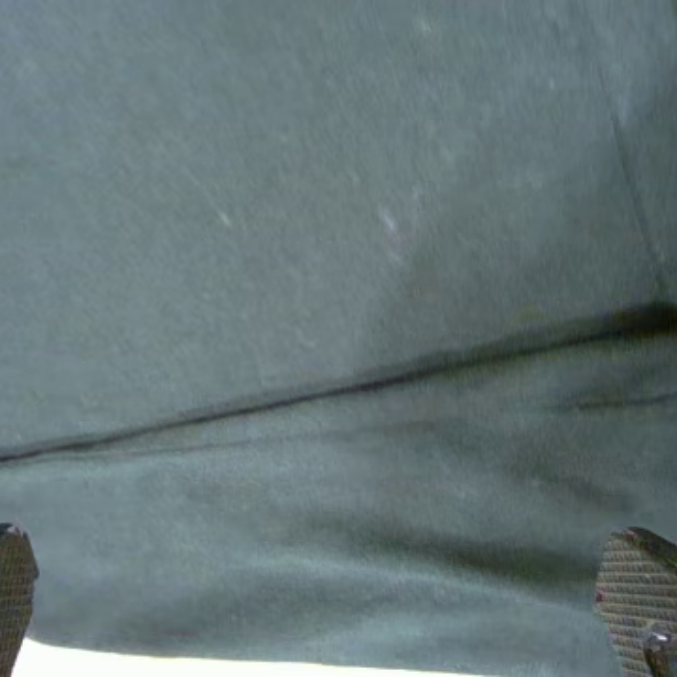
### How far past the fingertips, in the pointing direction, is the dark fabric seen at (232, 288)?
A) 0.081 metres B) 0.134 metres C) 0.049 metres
B

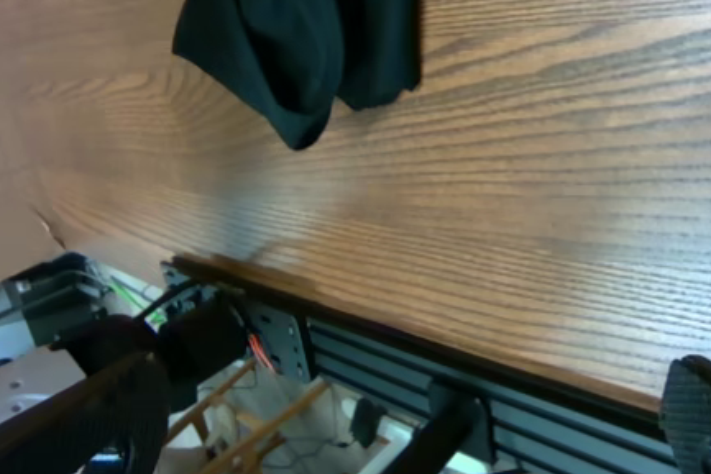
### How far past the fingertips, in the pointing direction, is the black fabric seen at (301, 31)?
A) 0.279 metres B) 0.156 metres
A

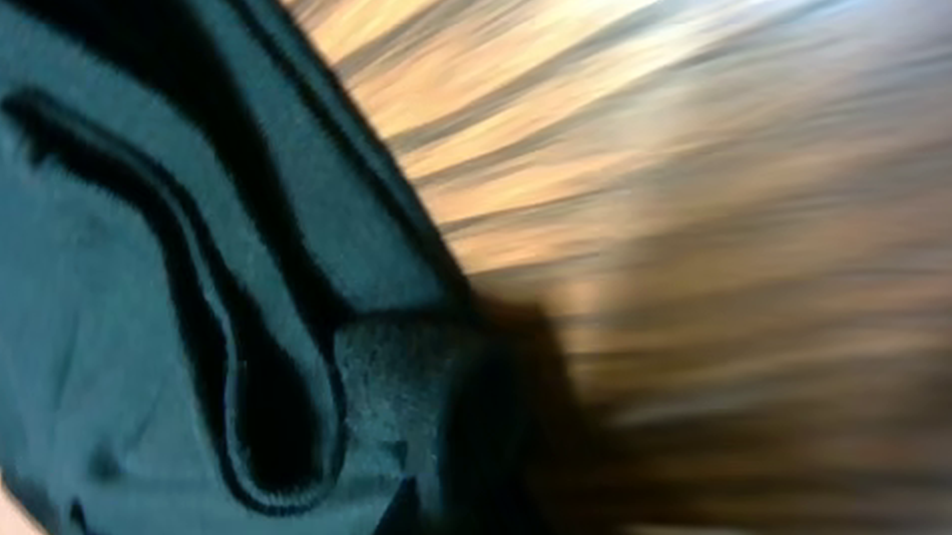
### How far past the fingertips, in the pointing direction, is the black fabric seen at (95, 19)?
0.017 metres

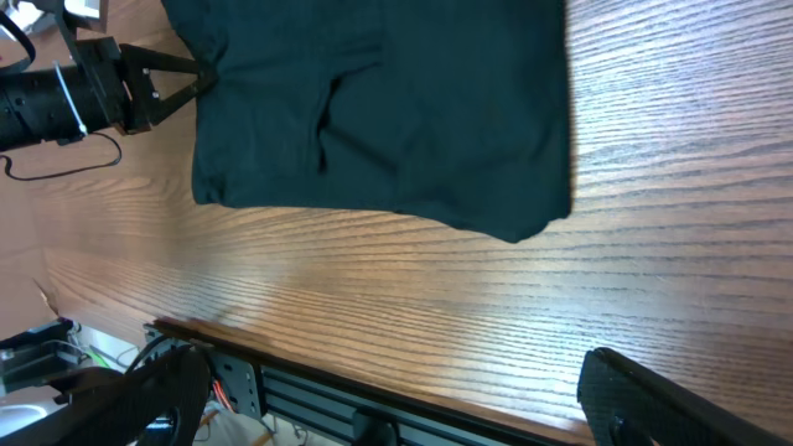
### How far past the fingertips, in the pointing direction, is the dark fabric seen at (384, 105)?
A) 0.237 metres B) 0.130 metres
A

